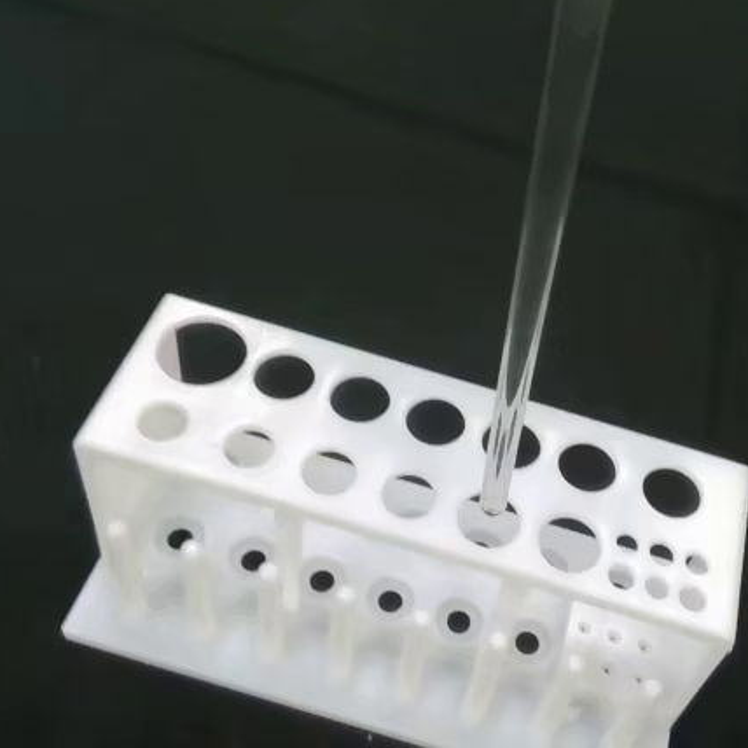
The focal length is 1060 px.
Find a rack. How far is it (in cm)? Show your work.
Location: (392, 521)
Edges: (75, 454), (730, 650)
Apparent span = sqrt((730 - 75)^2 + (650 - 454)^2) = 684 px
True span: about 22.7 cm
Depth = focal length * true span / apparent span = 1060 * 22.7 / 684 = 35.2 cm
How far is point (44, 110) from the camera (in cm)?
57.1
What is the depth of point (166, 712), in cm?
39.1
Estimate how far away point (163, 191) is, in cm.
55.0
